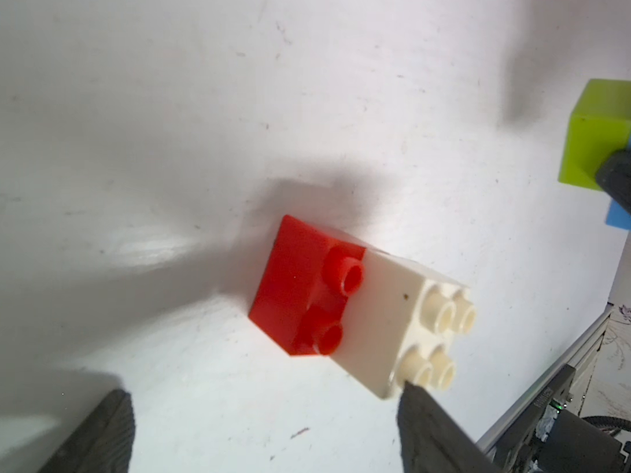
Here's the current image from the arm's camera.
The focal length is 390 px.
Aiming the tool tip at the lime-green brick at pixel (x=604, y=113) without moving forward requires 0.132 m to the right and 0.043 m up.
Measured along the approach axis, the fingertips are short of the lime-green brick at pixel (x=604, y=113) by 0.085 m.
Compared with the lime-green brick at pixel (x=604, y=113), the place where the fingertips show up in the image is lower.
